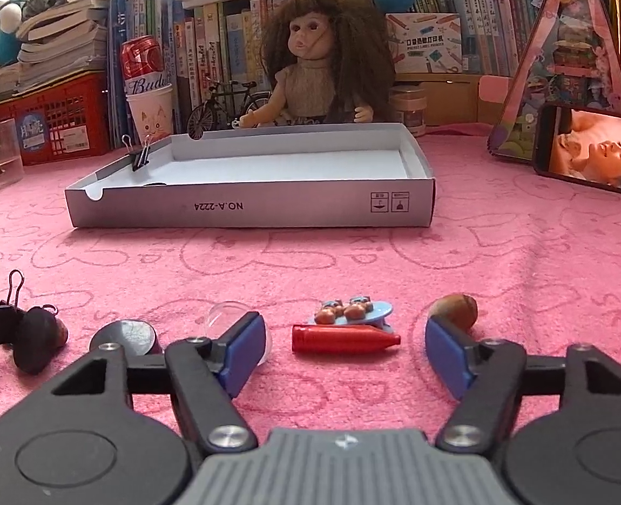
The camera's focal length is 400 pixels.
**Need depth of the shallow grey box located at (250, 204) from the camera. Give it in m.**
In this image, the depth of the shallow grey box located at (250, 204) is roughly 0.282 metres.

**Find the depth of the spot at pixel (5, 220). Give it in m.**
From where the picture was taken, the spot at pixel (5, 220) is about 0.359 metres away.

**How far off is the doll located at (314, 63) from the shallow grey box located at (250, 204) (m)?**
The doll located at (314, 63) lies at a distance from the shallow grey box located at (250, 204) of about 0.314 metres.

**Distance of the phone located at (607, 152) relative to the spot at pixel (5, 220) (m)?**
The phone located at (607, 152) lies at a distance from the spot at pixel (5, 220) of about 0.650 metres.

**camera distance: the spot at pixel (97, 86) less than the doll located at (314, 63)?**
no

